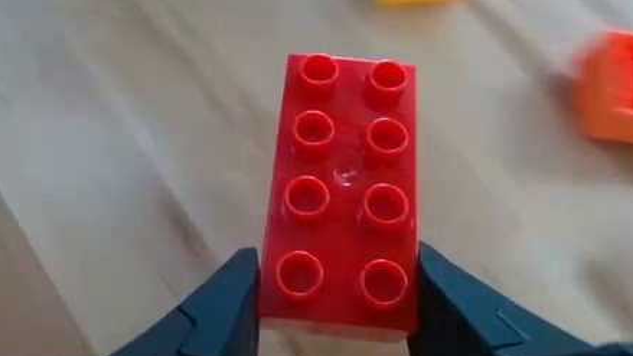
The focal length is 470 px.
distance from camera to the red block at (343, 196): 10 cm
the spot at (33, 268) distance from lens: 13 cm
the spot at (12, 264) depth value: 13 cm
sensor-to-spot at (185, 250) distance: 14 cm
